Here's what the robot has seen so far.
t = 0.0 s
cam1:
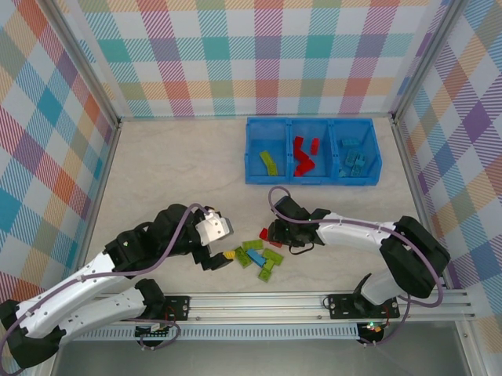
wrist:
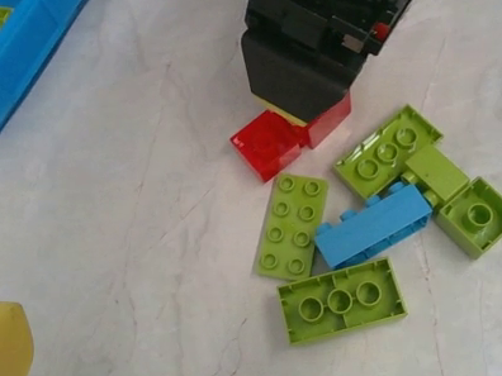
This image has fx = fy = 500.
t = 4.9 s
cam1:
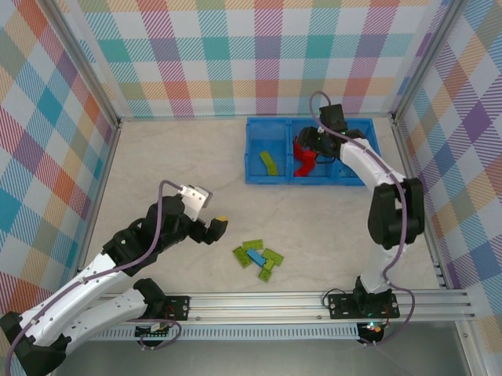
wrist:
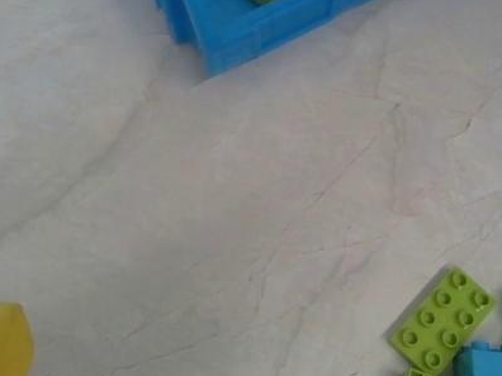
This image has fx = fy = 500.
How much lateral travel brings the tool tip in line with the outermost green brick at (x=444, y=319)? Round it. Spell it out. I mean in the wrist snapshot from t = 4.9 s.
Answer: ten centimetres to the right
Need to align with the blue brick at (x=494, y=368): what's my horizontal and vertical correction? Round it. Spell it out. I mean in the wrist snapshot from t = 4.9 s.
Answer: eleven centimetres to the right, fifteen centimetres down
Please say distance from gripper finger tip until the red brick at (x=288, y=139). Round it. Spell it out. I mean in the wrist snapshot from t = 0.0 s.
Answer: twenty-two centimetres
